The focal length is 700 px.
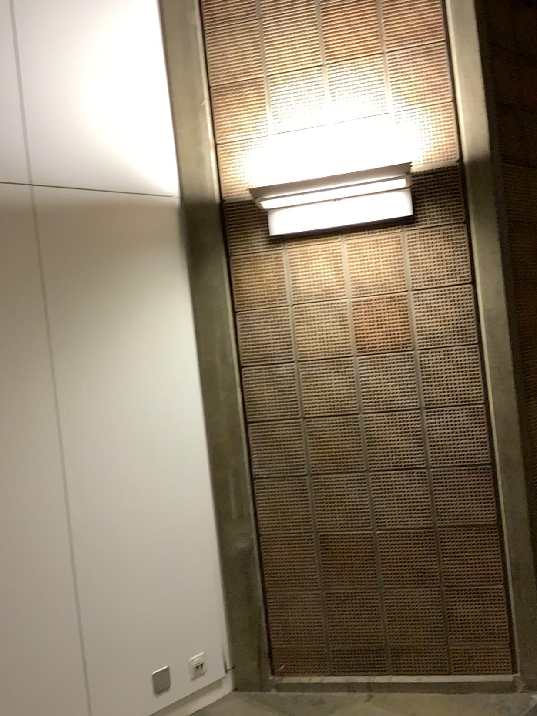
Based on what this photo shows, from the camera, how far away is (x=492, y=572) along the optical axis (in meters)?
2.95

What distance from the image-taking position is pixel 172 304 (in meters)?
3.03

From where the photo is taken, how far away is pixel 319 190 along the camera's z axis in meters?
2.90

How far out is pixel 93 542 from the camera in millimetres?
2721

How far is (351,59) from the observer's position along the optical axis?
9.70 ft

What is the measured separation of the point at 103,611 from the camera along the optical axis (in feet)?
8.97

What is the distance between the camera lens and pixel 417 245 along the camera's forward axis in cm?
295

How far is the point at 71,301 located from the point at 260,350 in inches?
33.8

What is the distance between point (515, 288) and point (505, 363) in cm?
32

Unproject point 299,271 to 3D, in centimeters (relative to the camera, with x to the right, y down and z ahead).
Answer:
(14, -38, 306)

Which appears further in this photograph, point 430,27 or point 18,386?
point 430,27

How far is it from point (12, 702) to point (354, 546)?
1.47m

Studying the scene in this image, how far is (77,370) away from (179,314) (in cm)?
54

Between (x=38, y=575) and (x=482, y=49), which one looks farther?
(x=482, y=49)

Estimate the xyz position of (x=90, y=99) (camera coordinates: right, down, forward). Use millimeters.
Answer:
(-726, -1058, 2808)

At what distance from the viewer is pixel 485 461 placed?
2.93m

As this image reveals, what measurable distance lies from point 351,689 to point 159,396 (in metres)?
1.50

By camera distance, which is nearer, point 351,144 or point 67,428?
point 67,428

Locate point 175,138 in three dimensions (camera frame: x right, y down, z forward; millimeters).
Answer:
(-414, -980, 3077)

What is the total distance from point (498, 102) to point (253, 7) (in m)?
1.15

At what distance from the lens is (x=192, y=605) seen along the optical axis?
305cm
